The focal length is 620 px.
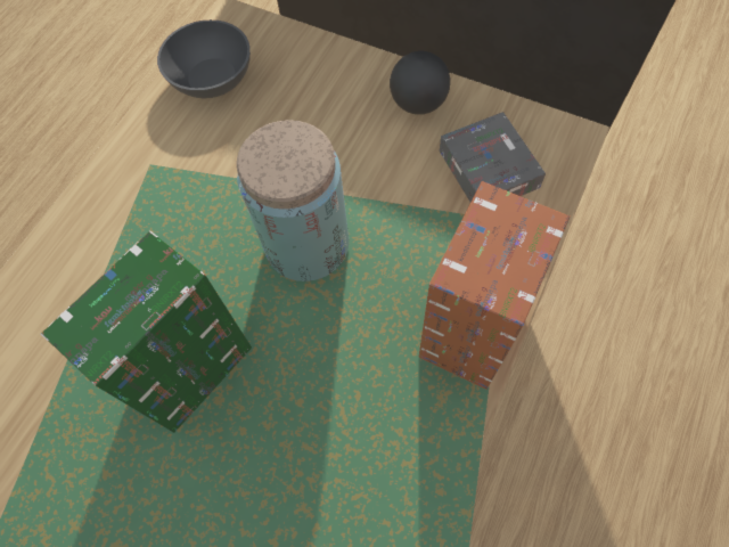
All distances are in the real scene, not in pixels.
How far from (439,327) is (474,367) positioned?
6.5 centimetres

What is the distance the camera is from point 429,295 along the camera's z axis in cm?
43.9

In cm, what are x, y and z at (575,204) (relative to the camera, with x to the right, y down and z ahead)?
(22.0, -7.2, 64.1)

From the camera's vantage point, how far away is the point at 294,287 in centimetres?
61.0

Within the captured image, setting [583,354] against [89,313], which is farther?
[583,354]

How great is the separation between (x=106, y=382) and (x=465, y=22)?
2.125 ft

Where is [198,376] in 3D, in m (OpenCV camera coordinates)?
(-0.142, 0.088, 0.525)

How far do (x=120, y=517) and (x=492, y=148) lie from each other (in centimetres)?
49.4

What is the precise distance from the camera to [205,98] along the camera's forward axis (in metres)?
0.719

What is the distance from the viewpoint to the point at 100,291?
0.433 meters

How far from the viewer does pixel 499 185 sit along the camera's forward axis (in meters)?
0.621

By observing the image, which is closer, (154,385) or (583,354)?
(154,385)

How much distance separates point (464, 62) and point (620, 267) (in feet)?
2.729

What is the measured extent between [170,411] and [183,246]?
0.185 meters

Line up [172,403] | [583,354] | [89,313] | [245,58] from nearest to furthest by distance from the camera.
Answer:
1. [89,313]
2. [172,403]
3. [245,58]
4. [583,354]

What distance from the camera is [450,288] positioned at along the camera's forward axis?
420 millimetres

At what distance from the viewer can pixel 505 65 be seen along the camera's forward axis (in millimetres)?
846

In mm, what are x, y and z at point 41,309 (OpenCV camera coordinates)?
(-321, 36, 612)

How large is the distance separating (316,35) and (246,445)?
0.492 metres

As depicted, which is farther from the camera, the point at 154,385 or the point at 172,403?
the point at 172,403

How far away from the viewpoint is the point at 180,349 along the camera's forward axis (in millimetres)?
470

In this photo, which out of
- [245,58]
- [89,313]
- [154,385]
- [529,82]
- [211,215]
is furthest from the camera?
[529,82]

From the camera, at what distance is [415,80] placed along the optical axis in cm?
64.2
